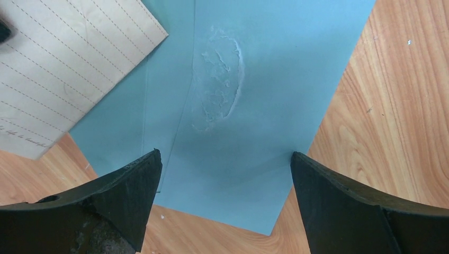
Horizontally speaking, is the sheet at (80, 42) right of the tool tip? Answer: no
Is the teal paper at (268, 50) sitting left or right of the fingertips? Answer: right
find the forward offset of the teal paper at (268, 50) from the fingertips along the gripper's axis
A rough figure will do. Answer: 3 centimetres
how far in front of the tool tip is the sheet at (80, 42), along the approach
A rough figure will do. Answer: 2 centimetres
